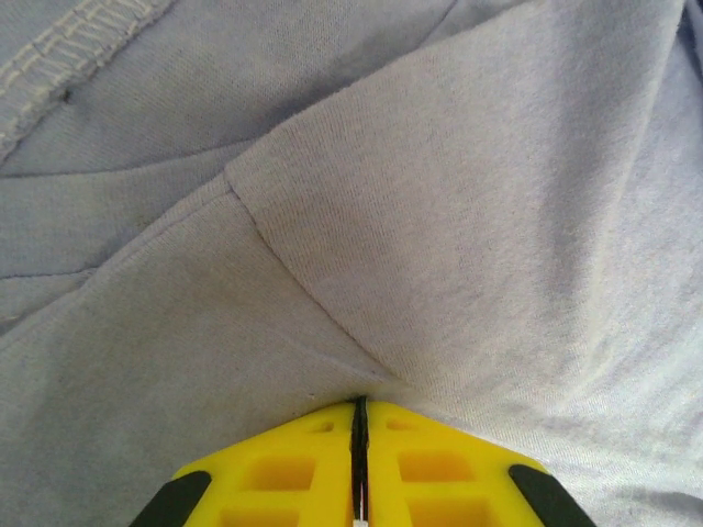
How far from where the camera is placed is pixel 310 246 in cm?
7.8

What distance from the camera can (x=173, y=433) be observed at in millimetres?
79

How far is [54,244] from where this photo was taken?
6.8cm

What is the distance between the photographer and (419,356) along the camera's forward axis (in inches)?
3.41

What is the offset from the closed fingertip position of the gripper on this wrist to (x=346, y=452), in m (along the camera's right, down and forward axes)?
(-0.002, -0.005, -0.025)

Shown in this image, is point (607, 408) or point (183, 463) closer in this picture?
point (183, 463)

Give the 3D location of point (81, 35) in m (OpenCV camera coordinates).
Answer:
(-0.041, -0.035, 0.066)

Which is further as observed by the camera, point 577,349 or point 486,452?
point 577,349

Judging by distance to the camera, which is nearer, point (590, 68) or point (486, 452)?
point (486, 452)

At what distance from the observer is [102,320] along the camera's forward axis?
0.072 m

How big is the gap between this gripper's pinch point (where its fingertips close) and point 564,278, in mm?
55

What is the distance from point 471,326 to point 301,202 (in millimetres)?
44

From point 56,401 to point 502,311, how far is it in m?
0.086

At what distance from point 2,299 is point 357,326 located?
0.193 feet

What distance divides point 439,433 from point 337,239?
0.126ft

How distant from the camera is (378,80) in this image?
0.080m

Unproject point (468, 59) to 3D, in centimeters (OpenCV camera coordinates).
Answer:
(2.3, -4.0, 8.5)

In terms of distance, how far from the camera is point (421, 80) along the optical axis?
0.083 metres

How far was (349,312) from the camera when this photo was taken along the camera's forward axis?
0.273 feet

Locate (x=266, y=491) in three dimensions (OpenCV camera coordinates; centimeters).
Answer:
(-1.2, 3.1, 5.8)

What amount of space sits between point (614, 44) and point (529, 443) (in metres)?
0.091

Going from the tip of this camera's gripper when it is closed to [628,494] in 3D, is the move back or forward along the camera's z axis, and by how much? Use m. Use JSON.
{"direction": "forward", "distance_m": 0.030}

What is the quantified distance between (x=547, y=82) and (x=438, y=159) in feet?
0.101

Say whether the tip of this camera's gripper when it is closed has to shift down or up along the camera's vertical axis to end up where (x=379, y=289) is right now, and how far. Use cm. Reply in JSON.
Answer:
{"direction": "up", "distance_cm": 3.0}

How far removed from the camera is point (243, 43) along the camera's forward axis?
73mm
